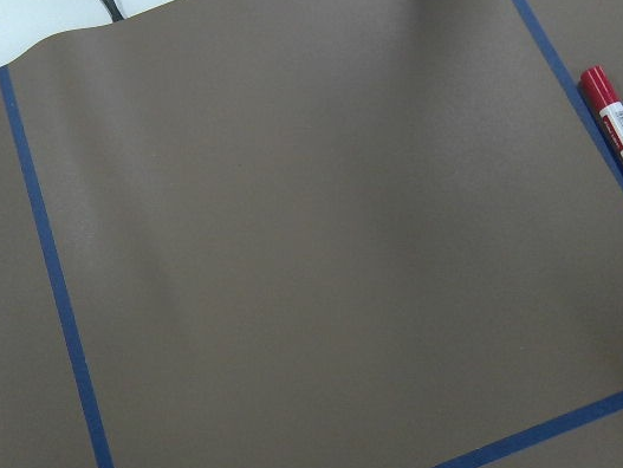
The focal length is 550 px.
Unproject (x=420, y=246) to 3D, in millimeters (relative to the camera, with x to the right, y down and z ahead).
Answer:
(76, 9, 382)

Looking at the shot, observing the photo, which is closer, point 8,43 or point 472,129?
point 472,129

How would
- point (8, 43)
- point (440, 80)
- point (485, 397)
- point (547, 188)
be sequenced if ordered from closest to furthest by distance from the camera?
point (485, 397) → point (547, 188) → point (440, 80) → point (8, 43)

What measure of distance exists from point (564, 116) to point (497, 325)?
0.533 ft

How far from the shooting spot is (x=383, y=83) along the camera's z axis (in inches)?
16.44

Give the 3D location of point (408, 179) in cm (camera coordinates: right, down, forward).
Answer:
(7.0, -4.0, 39.6)

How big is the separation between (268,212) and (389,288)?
10.2cm

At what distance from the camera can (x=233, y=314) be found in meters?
0.380

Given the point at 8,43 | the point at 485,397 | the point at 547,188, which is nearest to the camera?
the point at 485,397

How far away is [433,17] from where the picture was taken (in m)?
0.429

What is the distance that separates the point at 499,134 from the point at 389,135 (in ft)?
0.260

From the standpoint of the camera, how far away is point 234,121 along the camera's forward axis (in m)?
0.419

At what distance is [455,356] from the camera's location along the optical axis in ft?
1.184

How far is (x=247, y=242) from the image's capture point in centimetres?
39.2

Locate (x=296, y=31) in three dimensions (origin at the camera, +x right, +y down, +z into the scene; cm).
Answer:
(-1.2, -16.0, 43.5)

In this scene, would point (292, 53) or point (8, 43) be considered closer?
point (292, 53)

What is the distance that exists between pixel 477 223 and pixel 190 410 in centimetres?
23.3

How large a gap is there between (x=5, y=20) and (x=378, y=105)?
0.432 m

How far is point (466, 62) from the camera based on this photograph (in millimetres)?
417

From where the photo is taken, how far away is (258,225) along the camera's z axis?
1.297 ft

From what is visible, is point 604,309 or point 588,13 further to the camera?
point 588,13

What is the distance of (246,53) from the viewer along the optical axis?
0.433 metres

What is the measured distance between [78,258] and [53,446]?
0.129 m
